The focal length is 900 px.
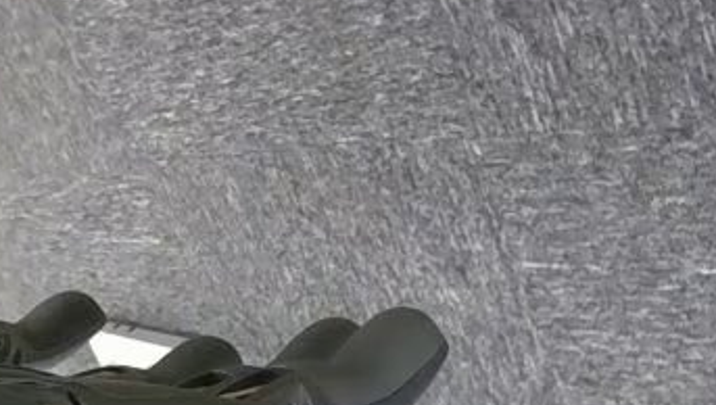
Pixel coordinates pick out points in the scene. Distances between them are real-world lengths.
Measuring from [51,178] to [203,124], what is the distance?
380mm

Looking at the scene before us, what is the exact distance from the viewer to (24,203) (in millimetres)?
1353

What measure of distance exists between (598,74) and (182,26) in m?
0.436

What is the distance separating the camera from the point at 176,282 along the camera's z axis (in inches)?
47.83

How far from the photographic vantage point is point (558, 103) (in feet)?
2.485

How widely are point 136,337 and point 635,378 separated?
738 millimetres

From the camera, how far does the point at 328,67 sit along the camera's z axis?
866 mm

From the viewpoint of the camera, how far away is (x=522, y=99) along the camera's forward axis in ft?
2.529

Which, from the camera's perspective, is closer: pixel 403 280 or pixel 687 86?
pixel 687 86

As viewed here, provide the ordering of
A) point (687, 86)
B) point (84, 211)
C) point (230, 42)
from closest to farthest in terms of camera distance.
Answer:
point (687, 86)
point (230, 42)
point (84, 211)

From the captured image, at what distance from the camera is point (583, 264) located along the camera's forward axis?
82.8 centimetres

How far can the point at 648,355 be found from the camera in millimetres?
843

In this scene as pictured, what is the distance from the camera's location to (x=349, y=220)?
957mm

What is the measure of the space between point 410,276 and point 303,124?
192mm

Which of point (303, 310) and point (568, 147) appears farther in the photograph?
point (303, 310)

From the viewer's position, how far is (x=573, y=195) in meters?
0.794

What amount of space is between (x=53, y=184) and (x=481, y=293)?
2.223 feet

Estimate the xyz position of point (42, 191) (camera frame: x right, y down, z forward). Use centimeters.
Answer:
(-47.4, -1.8, 129.7)

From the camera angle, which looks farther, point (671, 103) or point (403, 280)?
point (403, 280)

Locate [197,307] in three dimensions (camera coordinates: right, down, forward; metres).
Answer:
(-0.223, 0.145, 1.221)

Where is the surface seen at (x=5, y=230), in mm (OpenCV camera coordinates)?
(-596, 48, 1445)

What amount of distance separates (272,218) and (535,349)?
1.037ft

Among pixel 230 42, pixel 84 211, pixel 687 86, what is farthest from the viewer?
pixel 84 211
